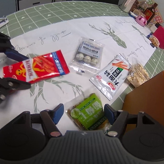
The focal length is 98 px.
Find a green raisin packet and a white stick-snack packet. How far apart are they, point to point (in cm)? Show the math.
Green raisin packet: pixel (88, 116), depth ≈ 15.4 cm
White stick-snack packet: pixel (111, 74), depth ≈ 22.2 cm
Gap across the image ≈ 9.4 cm
Depth gap = 22.2 - 15.4 = 6.8 cm
Distance = sqrt(gap across the image^2 + depth gap^2) = sqrt(9.4^2 + 6.8^2) = 11.6 cm
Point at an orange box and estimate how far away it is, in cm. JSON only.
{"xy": [150, 96], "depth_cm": 12.8}
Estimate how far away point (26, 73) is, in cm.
16.6
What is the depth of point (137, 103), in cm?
15.6
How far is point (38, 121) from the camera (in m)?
0.085
